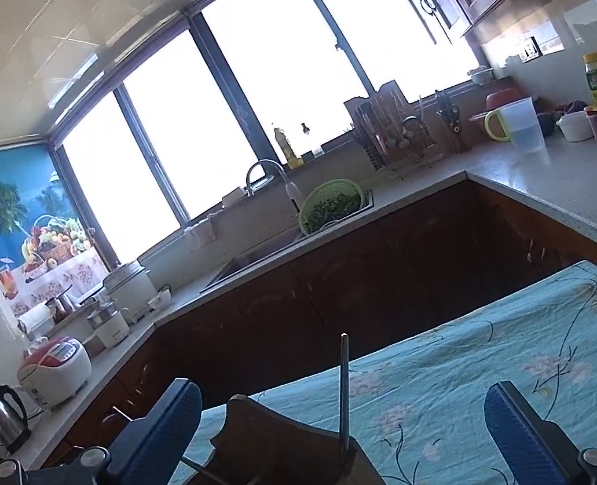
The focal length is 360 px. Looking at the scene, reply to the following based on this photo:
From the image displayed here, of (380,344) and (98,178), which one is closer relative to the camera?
(380,344)

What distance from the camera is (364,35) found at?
5.448 ft

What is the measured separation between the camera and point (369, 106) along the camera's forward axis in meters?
1.43

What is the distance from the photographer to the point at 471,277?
118.9 cm

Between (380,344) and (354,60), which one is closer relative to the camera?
(380,344)

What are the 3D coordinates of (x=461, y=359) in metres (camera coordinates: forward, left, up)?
(0.388, -0.199, -0.142)

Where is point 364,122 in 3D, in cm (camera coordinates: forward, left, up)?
(144.4, -26.9, 51.5)

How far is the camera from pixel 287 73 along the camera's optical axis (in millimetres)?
1791

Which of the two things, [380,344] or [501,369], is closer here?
[501,369]

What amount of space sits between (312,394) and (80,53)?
2131mm

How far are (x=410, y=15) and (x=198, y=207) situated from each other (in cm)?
161.2

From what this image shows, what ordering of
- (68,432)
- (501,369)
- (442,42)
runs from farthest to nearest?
1. (442,42)
2. (68,432)
3. (501,369)

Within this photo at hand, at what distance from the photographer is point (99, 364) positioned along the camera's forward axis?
4.257ft

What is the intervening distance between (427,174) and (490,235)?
34.8cm

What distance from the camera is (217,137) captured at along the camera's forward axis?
1963 mm

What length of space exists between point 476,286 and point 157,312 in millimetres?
1469

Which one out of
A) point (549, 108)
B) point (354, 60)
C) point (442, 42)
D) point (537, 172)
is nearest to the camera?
point (537, 172)

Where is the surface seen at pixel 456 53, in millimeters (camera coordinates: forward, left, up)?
(1569, -795, 1031)

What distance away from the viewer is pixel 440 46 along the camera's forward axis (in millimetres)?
1421

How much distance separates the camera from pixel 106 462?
0.206ft

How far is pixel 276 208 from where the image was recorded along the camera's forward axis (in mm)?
1796

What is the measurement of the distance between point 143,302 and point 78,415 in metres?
0.87

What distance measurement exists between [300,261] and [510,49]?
1.36 metres
